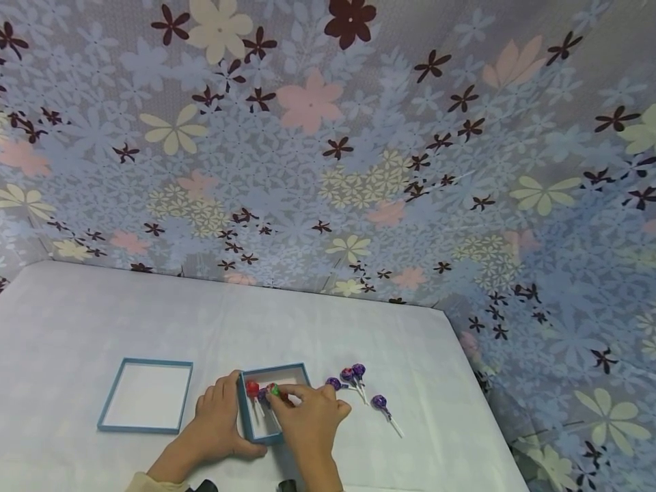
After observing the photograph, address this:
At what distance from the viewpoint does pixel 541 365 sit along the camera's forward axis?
676 millimetres

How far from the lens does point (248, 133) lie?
47.3 centimetres

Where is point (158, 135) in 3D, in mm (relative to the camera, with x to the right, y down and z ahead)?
(-244, -178, 450)

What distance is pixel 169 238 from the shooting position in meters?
0.641

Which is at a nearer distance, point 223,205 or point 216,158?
point 216,158

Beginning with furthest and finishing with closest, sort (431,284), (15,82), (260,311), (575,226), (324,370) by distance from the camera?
(431,284)
(260,311)
(324,370)
(575,226)
(15,82)

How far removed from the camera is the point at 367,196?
0.610 metres

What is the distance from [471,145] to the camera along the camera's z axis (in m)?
0.565

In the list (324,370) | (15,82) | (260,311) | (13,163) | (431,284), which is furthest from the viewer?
(431,284)

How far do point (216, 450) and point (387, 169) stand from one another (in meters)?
0.546

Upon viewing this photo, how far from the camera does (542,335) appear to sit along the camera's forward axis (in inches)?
26.83

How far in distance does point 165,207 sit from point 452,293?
688 millimetres

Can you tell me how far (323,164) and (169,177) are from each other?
255 mm

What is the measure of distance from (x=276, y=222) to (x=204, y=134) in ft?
0.744

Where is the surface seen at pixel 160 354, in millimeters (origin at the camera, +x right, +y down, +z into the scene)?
(-314, 227, 584)

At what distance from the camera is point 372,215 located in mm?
646

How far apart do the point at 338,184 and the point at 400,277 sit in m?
0.348

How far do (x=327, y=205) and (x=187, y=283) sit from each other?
0.400m

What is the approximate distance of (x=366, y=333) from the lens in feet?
2.563

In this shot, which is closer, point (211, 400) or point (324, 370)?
point (211, 400)

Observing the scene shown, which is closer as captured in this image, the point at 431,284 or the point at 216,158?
the point at 216,158

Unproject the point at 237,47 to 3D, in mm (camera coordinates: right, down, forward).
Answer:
(-107, -261, 379)

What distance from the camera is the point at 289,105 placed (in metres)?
0.444
